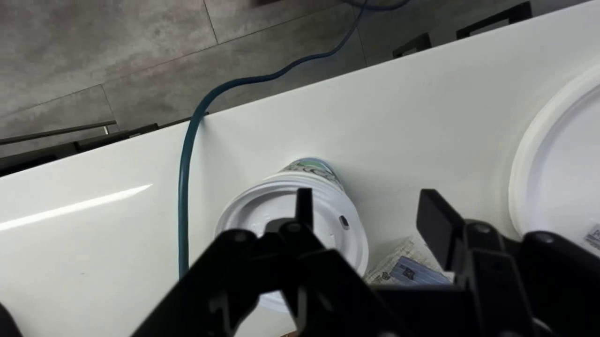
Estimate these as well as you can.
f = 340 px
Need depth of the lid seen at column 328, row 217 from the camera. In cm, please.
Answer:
The camera is separated from the lid seen at column 328, row 217 by 21 centimeters.
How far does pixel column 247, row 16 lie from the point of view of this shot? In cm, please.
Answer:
Pixel column 247, row 16 appears at a camera distance of 117 centimeters.
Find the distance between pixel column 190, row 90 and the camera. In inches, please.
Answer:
The depth of pixel column 190, row 90 is 50 inches.
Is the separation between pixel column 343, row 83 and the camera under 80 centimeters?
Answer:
yep
